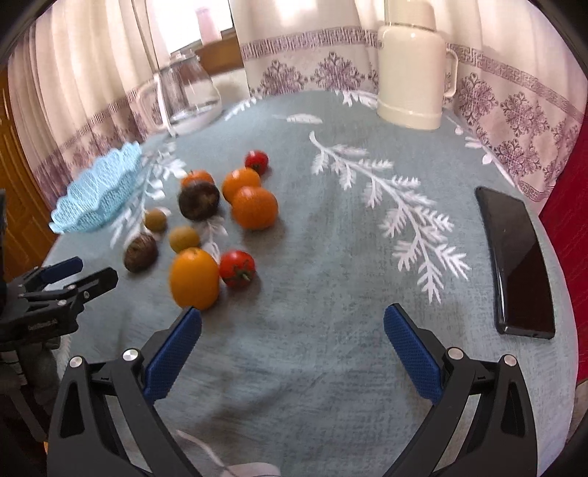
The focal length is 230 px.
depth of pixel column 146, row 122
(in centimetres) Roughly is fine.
39 cm.
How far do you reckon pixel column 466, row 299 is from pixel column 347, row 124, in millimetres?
304 mm.
